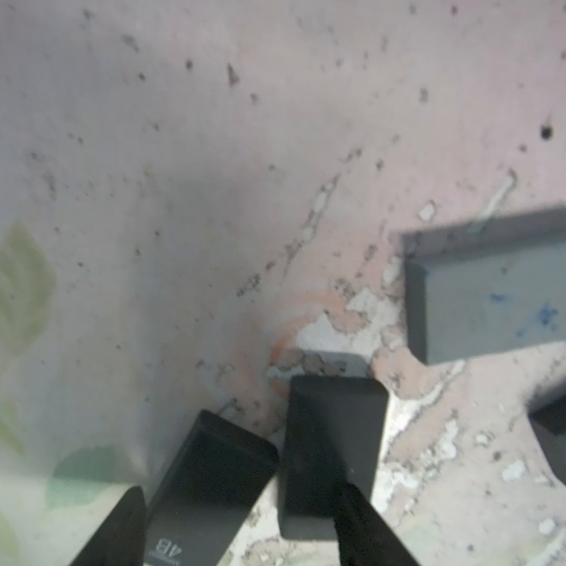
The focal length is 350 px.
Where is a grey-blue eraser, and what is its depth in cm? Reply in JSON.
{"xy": [515, 294], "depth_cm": 8.2}
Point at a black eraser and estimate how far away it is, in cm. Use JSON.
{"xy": [223, 468], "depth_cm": 9.2}
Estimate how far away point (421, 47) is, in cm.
7.5
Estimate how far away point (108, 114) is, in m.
0.08
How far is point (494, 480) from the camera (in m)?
0.10
